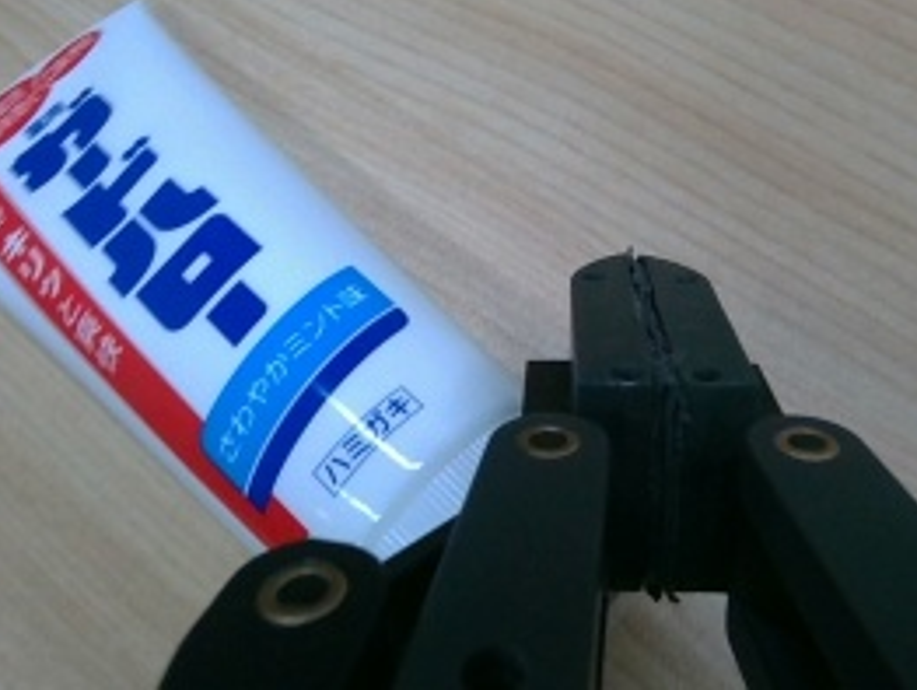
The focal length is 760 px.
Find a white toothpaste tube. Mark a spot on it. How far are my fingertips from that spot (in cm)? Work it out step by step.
Where the fingertips would meet: at (629, 313), depth ≈ 11.2 cm
White toothpaste tube: at (103, 194), depth ≈ 12.9 cm
Ahead = object depth - fingertip depth = 12.9 - 11.2 = 1.7 cm
Right of the fingertips ≈ -8.8 cm
Down from the fingertips ≈ -1.9 cm
Distance = √(ahead² + right² + down²) = √(1.7² + (-8.8)² + (-1.9)²) = 9.2 cm
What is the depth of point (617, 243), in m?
0.145
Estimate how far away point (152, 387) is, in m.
0.123
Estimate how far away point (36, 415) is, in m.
0.133
